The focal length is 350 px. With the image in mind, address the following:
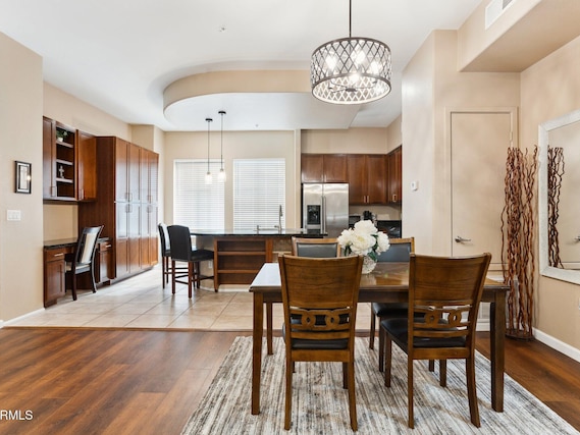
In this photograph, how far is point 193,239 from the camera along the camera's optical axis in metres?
7.73

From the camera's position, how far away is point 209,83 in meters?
4.65

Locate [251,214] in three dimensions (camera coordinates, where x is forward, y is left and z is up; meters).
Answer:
(7.51, 0.84, 0.07)

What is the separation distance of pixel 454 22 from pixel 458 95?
0.66 metres

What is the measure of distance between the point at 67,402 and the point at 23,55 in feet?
11.9

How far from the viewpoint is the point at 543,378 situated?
245cm

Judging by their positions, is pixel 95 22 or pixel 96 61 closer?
pixel 95 22

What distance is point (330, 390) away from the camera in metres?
2.27

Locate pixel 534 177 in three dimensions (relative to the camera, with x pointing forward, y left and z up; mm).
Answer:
(3247, -2259, 367)

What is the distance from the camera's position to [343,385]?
7.61ft

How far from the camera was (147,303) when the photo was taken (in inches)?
174

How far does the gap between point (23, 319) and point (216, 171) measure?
4.53m

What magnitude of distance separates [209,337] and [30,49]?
368 centimetres

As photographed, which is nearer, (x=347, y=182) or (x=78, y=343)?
(x=78, y=343)

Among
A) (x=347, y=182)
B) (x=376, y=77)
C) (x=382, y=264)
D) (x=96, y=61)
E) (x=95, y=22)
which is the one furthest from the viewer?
(x=347, y=182)

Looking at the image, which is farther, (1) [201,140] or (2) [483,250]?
(1) [201,140]

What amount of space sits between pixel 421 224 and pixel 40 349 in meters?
3.80

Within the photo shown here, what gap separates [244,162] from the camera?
24.5ft

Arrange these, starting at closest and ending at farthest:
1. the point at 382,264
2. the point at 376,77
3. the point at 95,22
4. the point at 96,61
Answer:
the point at 376,77, the point at 382,264, the point at 95,22, the point at 96,61

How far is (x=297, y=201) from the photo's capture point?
7.28 m

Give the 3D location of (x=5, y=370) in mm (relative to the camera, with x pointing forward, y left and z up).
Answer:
(2554, 2109, -1134)

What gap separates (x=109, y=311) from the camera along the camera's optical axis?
4058 millimetres

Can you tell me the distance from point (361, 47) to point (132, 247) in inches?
202
